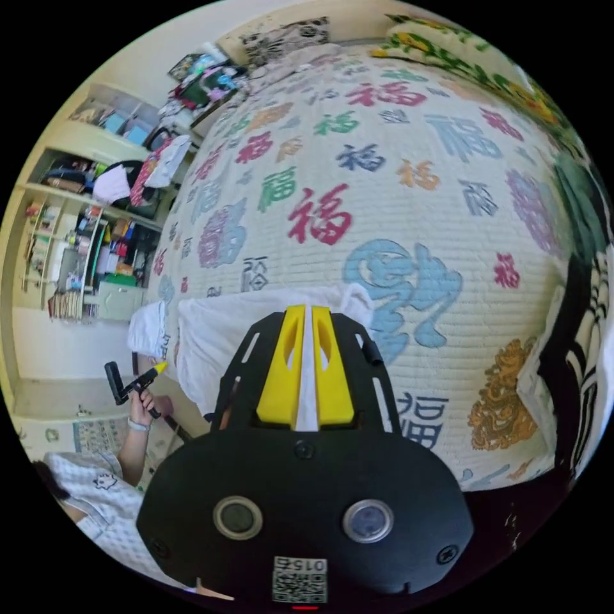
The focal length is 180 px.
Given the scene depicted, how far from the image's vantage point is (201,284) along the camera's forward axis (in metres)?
0.419

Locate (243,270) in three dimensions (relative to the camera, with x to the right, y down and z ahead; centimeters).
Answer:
(-13.3, -8.4, 35.0)

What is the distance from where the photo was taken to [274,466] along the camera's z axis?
0.040m

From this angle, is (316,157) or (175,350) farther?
(175,350)

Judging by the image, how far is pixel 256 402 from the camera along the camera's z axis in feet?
0.204

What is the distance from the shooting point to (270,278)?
12.48 inches

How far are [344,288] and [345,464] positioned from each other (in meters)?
0.227

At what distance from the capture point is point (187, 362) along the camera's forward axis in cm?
42.5

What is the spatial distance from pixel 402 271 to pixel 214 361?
1.347 feet

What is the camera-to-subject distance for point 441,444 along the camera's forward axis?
173 millimetres

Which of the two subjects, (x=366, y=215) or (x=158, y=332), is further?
(x=158, y=332)

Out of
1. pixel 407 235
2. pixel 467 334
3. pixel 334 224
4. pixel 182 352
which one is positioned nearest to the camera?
pixel 467 334

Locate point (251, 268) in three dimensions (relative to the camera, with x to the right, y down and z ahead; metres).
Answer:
(-0.112, -0.086, 0.340)

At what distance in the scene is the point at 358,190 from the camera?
25.4cm

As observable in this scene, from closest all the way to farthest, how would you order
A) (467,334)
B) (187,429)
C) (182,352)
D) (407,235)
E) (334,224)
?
(467,334), (407,235), (334,224), (182,352), (187,429)

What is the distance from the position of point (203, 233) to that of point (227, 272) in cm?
20.4

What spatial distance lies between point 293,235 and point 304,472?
1.055 ft

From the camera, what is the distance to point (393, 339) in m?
0.224

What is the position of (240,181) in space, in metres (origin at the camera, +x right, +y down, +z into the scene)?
(-0.188, -0.360, 0.400)

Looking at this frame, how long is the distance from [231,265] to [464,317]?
432 mm

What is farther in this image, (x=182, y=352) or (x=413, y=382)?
(x=182, y=352)

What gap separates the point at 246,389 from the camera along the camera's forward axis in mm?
66

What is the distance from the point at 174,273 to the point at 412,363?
69.5 cm
